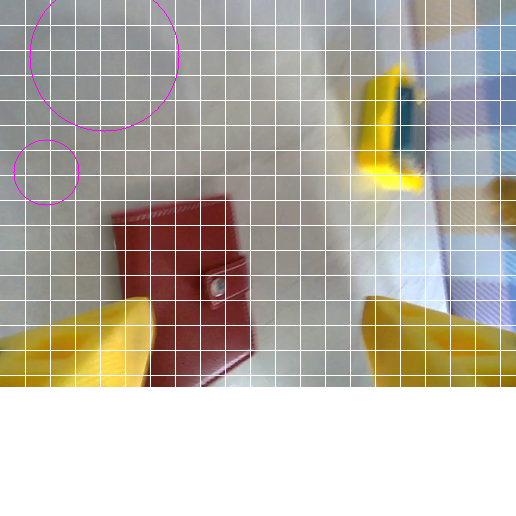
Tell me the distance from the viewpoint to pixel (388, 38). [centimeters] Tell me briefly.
44.3 cm.
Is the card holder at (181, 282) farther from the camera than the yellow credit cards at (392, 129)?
No
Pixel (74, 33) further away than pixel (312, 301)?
No
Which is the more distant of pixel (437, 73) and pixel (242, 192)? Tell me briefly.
That's pixel (437, 73).
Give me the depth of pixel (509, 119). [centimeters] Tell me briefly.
That's 51.0 cm.
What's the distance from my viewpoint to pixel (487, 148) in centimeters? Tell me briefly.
Maybe 53.7 cm.
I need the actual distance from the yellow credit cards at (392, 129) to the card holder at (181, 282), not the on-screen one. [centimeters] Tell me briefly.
About 28.1 cm apart.
